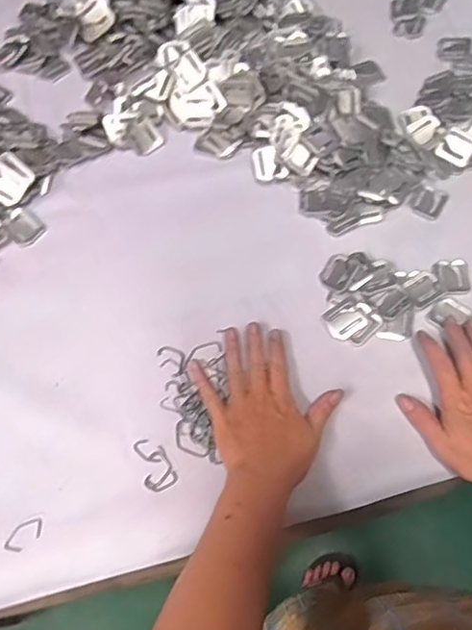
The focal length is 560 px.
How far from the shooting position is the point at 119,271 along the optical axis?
608 mm

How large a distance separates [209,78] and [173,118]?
6.0cm

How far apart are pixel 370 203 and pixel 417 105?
0.503 ft

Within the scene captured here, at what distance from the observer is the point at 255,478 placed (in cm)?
44.0

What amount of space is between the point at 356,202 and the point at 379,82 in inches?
7.65

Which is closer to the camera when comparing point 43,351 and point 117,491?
point 117,491

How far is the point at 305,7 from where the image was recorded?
0.712 meters

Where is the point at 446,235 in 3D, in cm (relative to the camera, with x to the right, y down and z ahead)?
(22.6, -8.4, 59.9)

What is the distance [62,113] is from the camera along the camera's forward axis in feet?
2.308

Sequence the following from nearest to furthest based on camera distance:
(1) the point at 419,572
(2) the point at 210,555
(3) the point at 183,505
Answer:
(2) the point at 210,555 < (3) the point at 183,505 < (1) the point at 419,572

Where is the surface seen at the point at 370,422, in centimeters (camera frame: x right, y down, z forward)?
(12.9, 10.4, 52.2)

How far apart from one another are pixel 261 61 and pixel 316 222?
0.675ft

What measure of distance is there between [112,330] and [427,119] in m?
0.424

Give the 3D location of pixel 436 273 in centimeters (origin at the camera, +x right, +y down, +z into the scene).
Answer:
(20.9, -4.1, 57.7)

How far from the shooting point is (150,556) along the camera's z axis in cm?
48.2

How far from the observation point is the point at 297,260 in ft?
1.966

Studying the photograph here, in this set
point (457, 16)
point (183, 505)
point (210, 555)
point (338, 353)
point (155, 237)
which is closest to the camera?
point (210, 555)

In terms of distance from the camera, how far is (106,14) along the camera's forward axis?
710mm

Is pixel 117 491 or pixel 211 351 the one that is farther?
pixel 211 351

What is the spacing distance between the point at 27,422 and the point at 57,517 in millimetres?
95

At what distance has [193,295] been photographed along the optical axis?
1.934 ft

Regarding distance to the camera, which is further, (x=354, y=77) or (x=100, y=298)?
(x=354, y=77)

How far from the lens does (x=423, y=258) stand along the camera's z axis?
594mm
